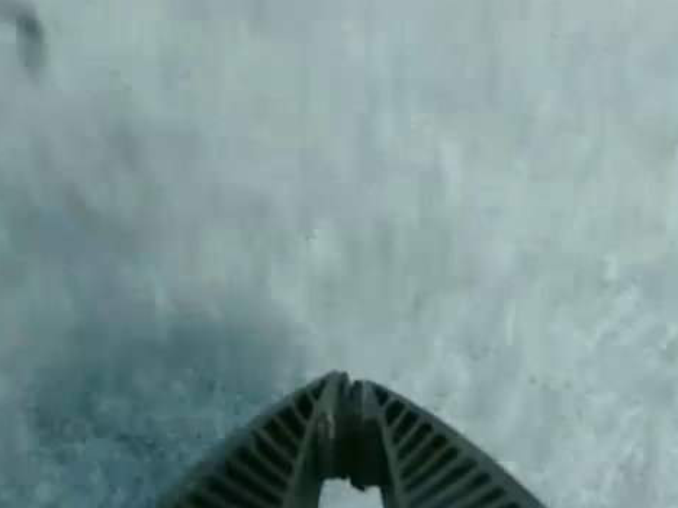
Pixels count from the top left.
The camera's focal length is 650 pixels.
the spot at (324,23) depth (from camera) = 25.2 centimeters.
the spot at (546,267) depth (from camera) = 20.5 centimeters.
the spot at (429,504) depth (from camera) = 9.3 centimeters.
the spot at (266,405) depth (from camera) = 18.2 centimeters.
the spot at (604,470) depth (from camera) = 17.4 centimeters.
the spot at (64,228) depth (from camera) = 20.5 centimeters.
